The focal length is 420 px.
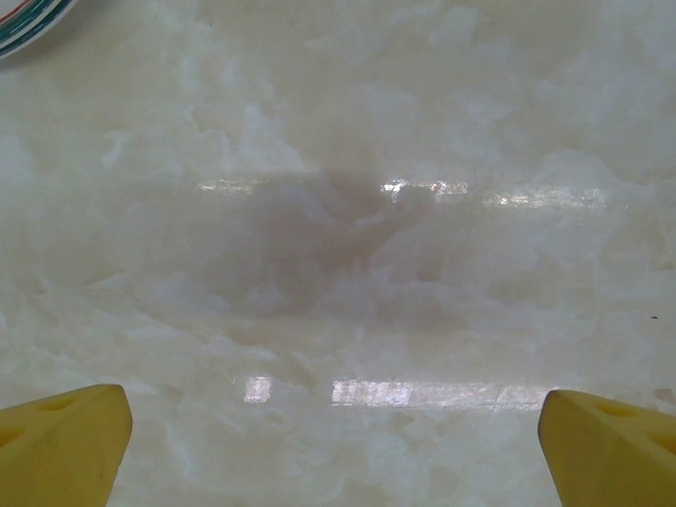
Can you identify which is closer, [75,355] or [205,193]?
[205,193]

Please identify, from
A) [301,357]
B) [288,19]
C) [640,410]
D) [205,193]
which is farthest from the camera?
[301,357]

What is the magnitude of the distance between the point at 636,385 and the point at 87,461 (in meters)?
0.241

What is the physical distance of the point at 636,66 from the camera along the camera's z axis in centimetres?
16.8

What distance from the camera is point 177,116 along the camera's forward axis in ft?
0.589

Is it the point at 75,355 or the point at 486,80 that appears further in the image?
the point at 75,355

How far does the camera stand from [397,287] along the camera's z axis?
0.198m

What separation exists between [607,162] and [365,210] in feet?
0.352

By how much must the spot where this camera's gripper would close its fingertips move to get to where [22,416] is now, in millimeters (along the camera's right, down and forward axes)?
(-57, -5, -19)

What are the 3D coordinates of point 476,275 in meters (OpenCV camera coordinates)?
(0.069, 0.009, 0.195)

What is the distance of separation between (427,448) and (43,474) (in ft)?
0.640

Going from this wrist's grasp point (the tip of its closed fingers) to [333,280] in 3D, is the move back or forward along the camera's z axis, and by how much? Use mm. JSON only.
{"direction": "forward", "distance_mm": 104}

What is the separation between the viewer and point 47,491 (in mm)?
69

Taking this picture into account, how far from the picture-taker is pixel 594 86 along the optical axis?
171 millimetres

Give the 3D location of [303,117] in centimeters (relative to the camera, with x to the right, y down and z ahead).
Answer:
(-1.2, -6.0, 17.8)

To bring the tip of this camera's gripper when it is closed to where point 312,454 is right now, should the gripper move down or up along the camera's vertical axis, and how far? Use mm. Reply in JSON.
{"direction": "down", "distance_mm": 74}

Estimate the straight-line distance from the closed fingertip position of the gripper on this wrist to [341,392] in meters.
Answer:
0.126

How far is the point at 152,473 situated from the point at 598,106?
289 mm

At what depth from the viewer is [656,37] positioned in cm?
16.5

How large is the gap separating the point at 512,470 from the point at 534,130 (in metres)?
0.178

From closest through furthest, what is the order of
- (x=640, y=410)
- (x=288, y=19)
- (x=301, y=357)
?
(x=640, y=410), (x=288, y=19), (x=301, y=357)

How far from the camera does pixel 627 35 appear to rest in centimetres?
16.6

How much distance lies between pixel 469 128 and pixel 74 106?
0.172 metres

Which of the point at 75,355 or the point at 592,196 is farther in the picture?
the point at 75,355

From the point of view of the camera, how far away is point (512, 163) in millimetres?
181

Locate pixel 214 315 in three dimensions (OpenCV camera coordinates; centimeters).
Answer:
(-5.7, 2.9, 20.5)

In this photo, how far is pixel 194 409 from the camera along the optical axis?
220 mm
